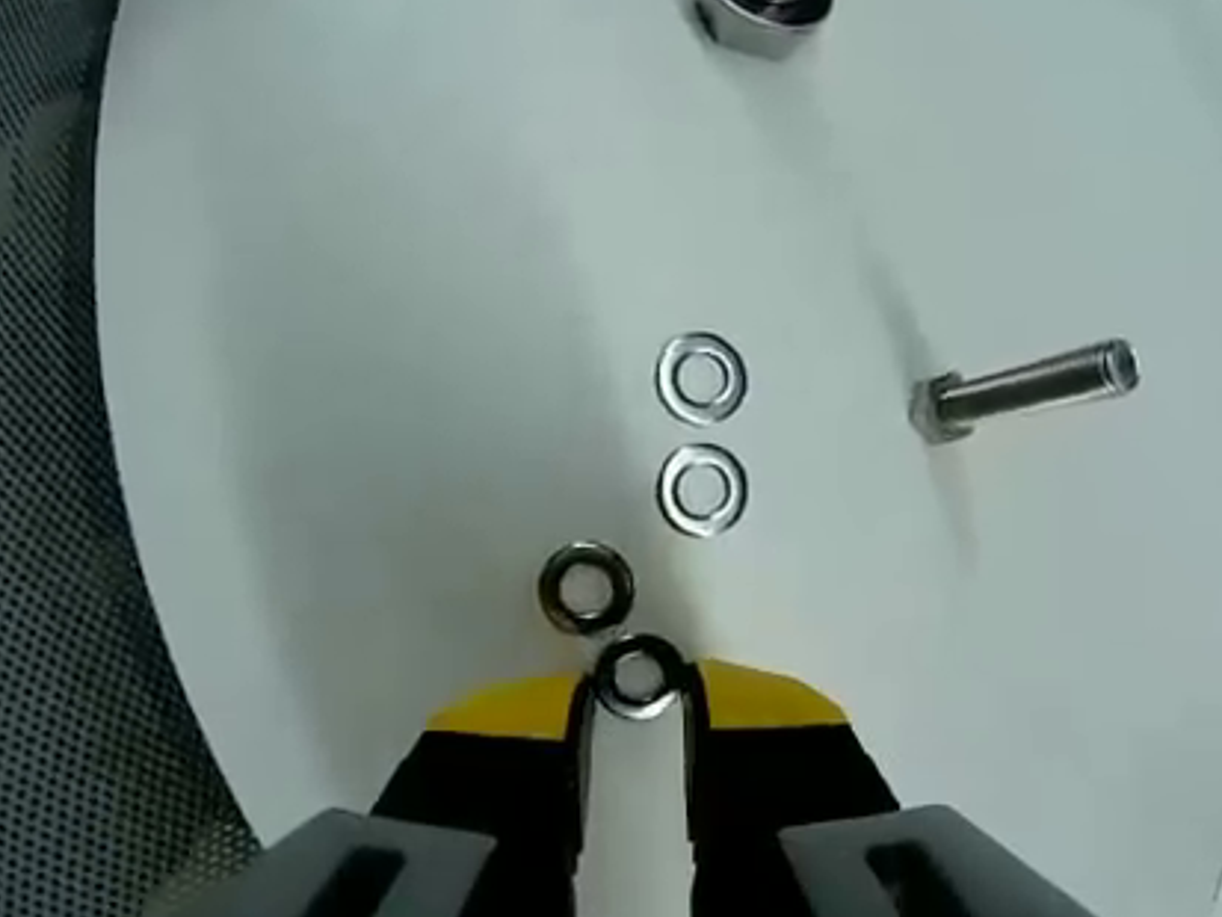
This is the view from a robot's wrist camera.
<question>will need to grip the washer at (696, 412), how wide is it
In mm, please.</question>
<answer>Around 20 mm across.</answer>
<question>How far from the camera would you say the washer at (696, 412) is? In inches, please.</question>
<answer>5.3 in or so.</answer>
